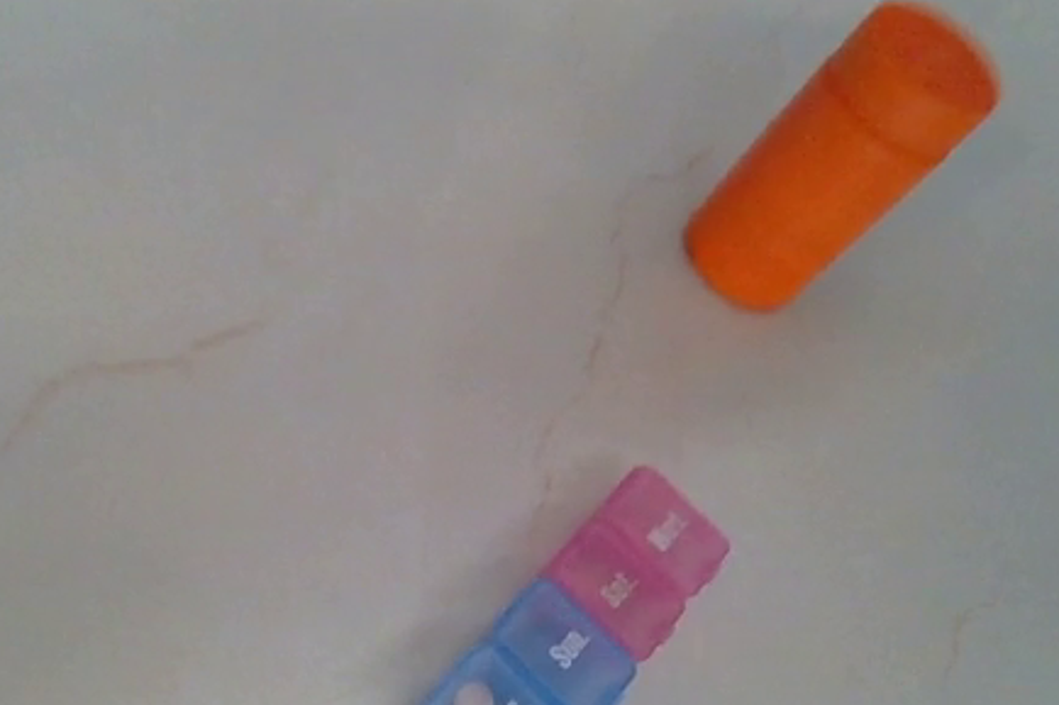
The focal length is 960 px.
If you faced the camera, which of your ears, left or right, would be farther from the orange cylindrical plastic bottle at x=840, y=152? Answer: right
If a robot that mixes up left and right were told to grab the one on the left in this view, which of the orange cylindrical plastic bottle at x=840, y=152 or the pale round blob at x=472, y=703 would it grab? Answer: the orange cylindrical plastic bottle
